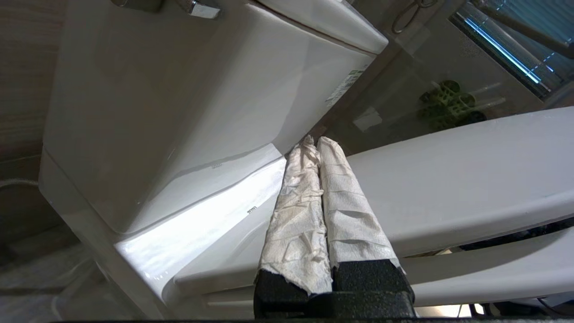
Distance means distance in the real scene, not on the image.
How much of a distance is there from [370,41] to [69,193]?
42.2cm

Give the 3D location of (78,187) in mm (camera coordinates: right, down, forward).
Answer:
(-235, 22, 328)

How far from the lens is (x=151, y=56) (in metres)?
0.211

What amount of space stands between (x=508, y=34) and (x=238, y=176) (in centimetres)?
168.0

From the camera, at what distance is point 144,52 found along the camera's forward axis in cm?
21.3

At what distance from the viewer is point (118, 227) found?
31.6 cm

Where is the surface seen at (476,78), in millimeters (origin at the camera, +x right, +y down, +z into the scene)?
(998, -470, 1518)

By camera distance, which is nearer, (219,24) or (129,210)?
(219,24)

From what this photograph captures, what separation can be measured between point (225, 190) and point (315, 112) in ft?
0.665

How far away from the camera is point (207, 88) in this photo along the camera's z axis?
0.210 m

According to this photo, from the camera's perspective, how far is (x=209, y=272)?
30.6 centimetres

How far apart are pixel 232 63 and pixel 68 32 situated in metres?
0.164

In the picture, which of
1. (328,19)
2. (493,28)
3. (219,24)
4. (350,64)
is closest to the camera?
(219,24)

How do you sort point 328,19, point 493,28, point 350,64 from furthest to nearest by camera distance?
point 493,28 > point 350,64 > point 328,19

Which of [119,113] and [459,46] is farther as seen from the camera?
[459,46]

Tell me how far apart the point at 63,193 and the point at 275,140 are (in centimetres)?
28.5

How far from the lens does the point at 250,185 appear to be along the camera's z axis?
524 mm

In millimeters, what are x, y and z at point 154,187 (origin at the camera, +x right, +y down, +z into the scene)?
(-126, 19, 276)

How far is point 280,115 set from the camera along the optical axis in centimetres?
37.0

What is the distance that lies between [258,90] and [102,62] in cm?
13.0

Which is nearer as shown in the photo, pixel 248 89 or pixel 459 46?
pixel 248 89

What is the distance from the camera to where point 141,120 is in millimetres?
240

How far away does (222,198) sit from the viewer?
1.520 feet
